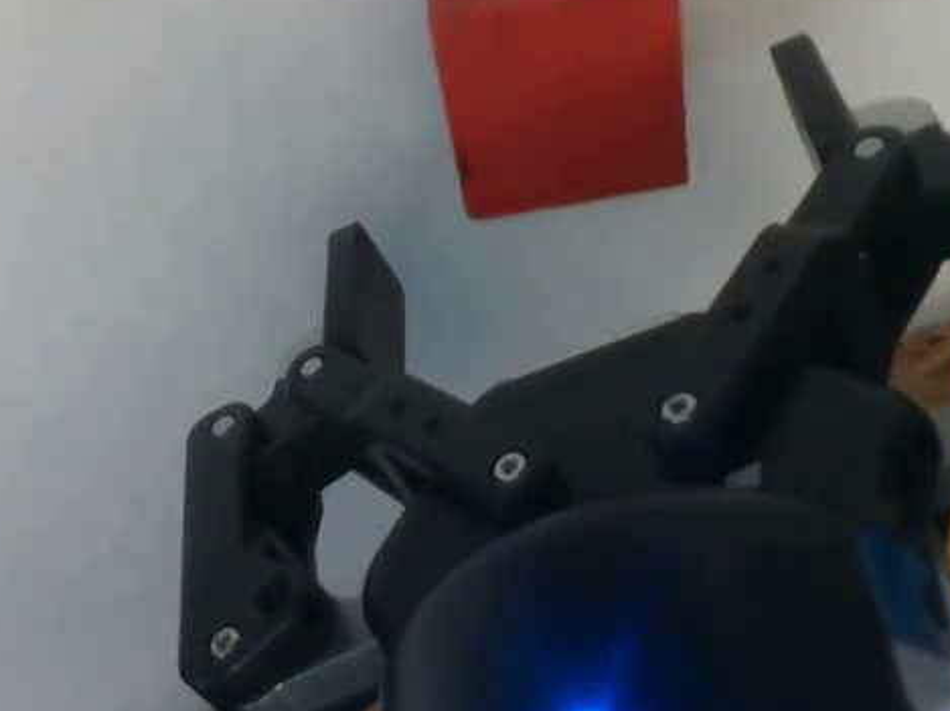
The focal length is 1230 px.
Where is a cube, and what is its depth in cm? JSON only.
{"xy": [558, 41], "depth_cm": 23.9}
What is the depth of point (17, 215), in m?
0.325
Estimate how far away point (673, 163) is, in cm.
25.6
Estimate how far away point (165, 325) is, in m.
0.349
